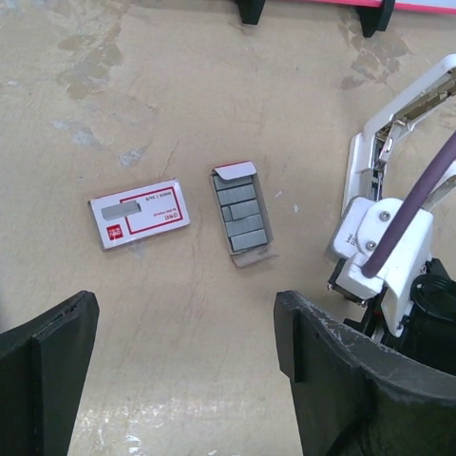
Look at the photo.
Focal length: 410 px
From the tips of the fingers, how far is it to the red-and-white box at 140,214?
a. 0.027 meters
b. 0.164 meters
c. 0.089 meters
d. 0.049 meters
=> b. 0.164 meters
